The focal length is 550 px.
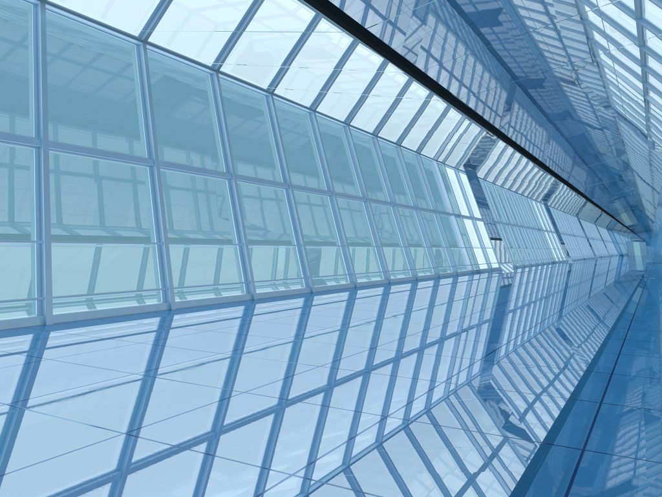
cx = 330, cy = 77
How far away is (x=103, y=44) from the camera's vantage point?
188ft

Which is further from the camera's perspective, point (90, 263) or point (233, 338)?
point (90, 263)

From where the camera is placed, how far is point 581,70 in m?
9.85

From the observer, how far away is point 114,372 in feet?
13.3

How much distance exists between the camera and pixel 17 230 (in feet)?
175

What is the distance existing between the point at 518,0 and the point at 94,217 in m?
53.5

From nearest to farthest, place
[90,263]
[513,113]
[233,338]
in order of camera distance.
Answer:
[233,338] → [513,113] → [90,263]

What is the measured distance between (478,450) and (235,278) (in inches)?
1703

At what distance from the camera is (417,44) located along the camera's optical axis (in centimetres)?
765

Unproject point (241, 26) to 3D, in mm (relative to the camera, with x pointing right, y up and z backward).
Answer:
(-1269, 721, -7759)

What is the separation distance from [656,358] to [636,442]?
8.41 feet

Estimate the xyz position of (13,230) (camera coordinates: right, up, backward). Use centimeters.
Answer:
(-3098, -1489, -5336)

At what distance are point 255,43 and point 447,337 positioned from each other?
4926mm

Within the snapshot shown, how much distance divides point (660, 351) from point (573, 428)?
2927 millimetres

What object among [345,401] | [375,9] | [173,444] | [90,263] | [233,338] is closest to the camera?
[173,444]

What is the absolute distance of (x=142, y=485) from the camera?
2153 millimetres

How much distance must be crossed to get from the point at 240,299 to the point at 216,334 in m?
3.86

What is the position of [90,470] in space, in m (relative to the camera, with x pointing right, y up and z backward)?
(-1.01, -1.64, -2.29)

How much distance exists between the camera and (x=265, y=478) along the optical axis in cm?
223

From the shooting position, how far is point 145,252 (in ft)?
160

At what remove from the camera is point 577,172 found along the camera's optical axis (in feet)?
67.7

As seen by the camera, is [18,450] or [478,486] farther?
[18,450]
